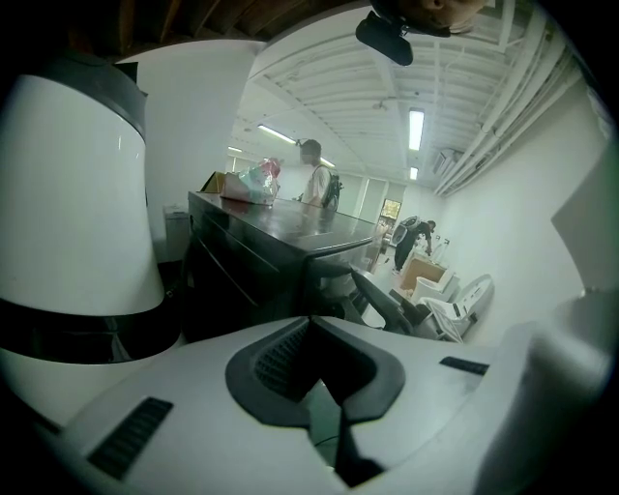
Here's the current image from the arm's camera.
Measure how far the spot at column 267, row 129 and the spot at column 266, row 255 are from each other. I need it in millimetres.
4075 millimetres
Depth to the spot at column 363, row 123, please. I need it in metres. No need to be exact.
2.38 metres
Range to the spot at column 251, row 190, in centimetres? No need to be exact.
36 centimetres
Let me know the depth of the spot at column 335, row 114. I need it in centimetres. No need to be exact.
233 centimetres
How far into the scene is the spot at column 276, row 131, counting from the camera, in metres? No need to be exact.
3.10 metres
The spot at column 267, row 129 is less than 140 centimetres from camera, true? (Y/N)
N
